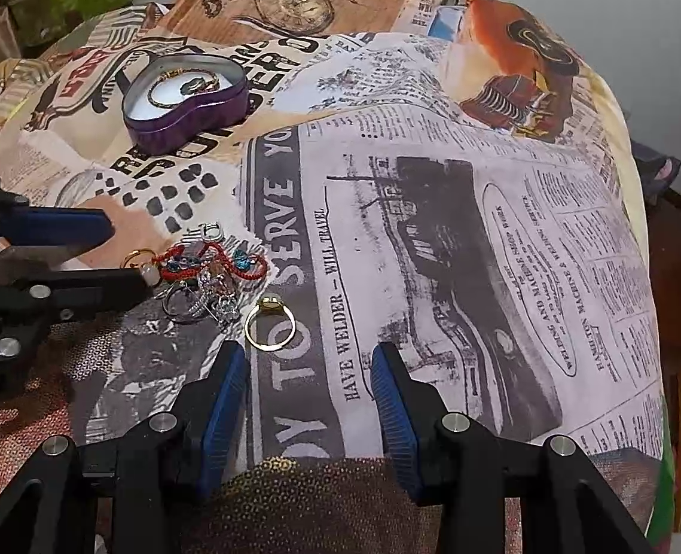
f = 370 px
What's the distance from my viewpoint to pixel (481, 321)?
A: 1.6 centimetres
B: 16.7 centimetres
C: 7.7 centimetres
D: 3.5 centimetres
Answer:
B
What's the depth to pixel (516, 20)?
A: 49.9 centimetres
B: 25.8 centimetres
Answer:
A
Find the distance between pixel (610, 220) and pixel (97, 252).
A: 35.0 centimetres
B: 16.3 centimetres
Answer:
A
